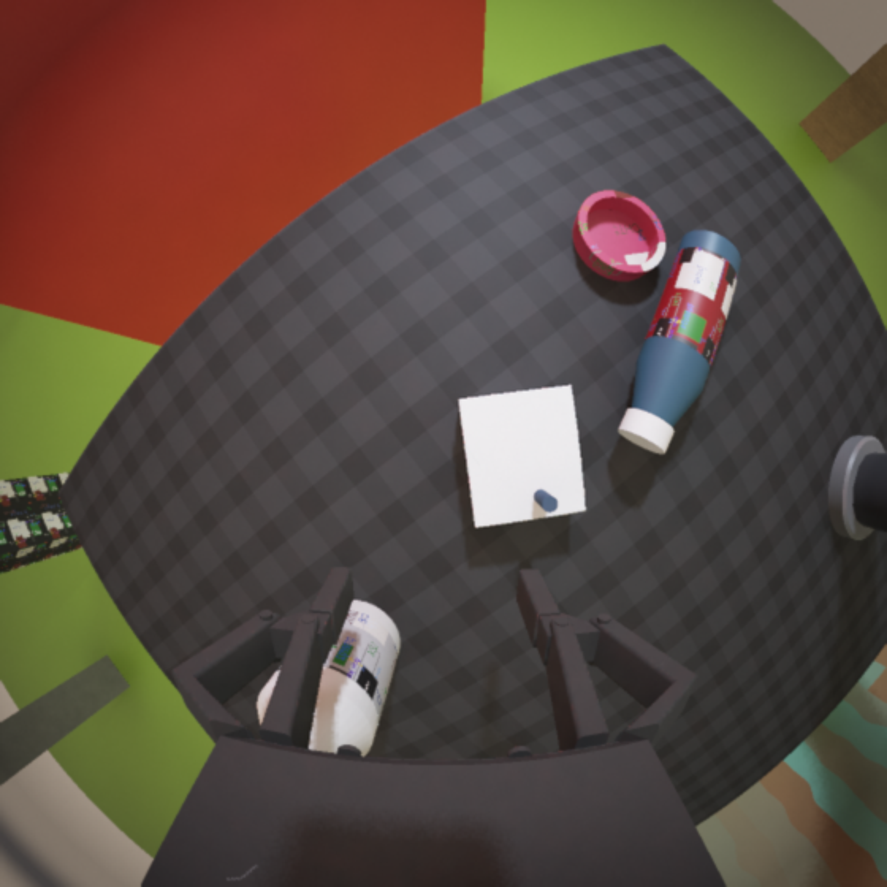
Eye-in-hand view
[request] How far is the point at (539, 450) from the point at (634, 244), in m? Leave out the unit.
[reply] 0.156
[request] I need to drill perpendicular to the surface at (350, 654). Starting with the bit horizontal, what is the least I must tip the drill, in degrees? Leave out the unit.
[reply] 0
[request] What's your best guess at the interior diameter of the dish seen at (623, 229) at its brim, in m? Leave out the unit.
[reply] 0.050
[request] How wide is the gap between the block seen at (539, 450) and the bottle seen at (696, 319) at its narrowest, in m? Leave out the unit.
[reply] 0.028
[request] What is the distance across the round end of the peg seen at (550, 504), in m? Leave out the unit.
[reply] 0.008
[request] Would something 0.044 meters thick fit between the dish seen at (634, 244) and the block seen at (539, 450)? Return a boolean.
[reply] True
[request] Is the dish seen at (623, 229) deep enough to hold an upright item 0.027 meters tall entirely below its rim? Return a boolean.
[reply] False
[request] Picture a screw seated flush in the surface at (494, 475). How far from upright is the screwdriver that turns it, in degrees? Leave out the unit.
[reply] 0
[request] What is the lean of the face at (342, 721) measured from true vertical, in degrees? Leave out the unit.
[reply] 31
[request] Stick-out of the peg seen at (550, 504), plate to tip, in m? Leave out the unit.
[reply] 0.024
